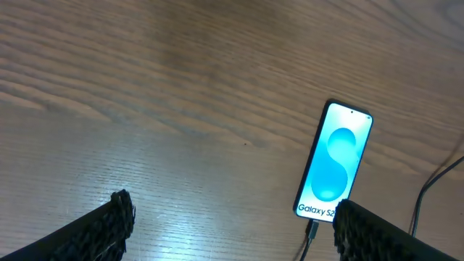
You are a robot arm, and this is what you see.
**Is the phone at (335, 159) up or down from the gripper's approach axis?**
Down

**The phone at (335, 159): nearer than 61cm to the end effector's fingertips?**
Yes

